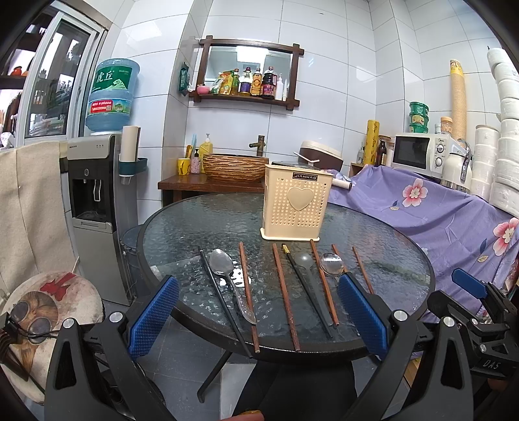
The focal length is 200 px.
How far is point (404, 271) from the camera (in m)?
0.336
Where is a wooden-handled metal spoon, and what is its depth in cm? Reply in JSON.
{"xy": [330, 264], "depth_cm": 31.8}
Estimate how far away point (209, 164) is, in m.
1.008
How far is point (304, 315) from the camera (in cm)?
22.8
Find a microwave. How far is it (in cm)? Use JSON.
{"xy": [418, 152], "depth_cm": 82.1}
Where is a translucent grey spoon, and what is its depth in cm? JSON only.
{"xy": [304, 260], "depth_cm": 33.9}
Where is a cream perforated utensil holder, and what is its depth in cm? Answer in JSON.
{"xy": [297, 207], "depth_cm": 41.1}
